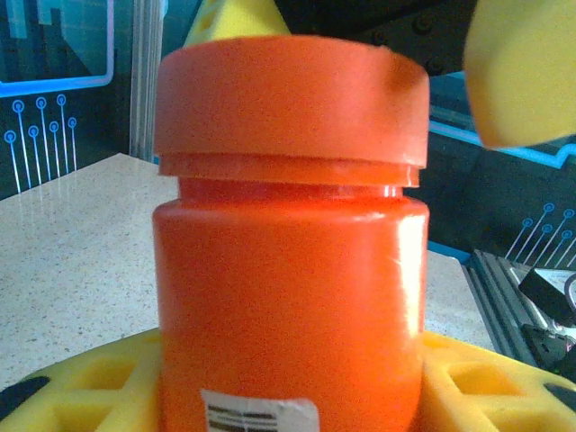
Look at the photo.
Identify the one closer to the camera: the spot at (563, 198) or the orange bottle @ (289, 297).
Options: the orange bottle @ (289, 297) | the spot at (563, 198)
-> the orange bottle @ (289, 297)
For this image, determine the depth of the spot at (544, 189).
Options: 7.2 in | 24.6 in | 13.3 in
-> 24.6 in
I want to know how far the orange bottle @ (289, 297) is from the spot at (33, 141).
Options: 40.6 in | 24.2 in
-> 24.2 in
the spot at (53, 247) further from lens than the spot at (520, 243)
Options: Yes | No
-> No
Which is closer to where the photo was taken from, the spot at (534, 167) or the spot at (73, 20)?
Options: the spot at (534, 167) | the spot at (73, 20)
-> the spot at (73, 20)
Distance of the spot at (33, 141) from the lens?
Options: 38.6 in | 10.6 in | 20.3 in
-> 20.3 in
